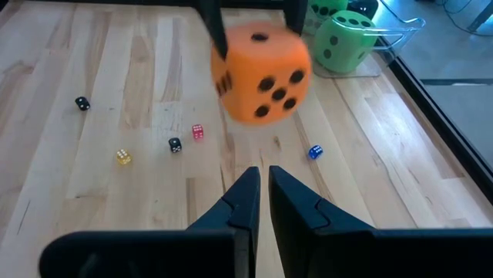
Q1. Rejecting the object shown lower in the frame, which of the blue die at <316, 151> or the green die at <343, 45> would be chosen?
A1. The green die

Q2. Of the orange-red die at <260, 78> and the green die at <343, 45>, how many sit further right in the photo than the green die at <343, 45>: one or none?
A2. None

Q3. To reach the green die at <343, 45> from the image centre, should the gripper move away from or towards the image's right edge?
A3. Towards

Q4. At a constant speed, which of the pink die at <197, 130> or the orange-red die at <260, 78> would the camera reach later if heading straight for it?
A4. The pink die

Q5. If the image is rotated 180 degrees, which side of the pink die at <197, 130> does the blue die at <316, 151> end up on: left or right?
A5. Left

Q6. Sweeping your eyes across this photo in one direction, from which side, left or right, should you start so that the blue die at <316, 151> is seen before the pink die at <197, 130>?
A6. Right

